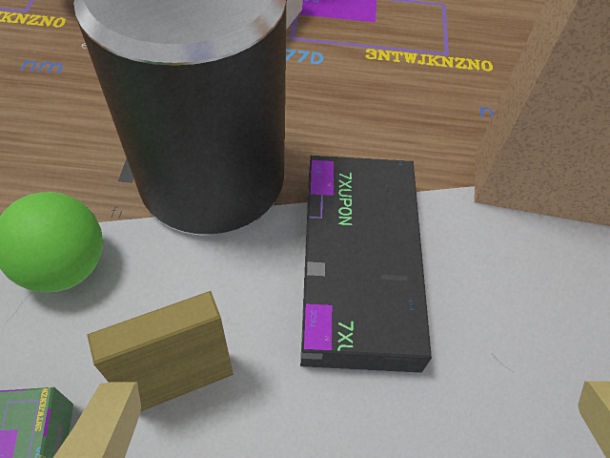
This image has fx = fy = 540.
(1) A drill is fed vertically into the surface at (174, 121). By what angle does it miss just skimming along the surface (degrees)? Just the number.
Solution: 0
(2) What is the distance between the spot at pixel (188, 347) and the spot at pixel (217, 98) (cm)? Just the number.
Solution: 8.6
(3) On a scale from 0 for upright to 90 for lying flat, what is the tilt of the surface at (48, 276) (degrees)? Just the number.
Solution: 15
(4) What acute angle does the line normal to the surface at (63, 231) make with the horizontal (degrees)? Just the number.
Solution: 52
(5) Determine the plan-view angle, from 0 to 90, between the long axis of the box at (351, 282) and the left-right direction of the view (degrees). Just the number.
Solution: 88
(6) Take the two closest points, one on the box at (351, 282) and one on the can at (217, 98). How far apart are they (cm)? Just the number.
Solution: 1.3
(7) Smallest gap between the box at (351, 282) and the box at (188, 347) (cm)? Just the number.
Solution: 2.8
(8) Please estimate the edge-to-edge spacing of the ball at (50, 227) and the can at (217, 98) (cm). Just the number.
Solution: 2.4
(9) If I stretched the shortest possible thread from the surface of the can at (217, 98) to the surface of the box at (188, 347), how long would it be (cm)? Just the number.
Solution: 5.7
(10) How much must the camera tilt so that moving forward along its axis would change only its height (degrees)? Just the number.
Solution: 33
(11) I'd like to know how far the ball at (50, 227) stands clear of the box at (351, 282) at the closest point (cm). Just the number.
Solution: 8.9
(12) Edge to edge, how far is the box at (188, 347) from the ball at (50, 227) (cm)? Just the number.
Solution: 4.7
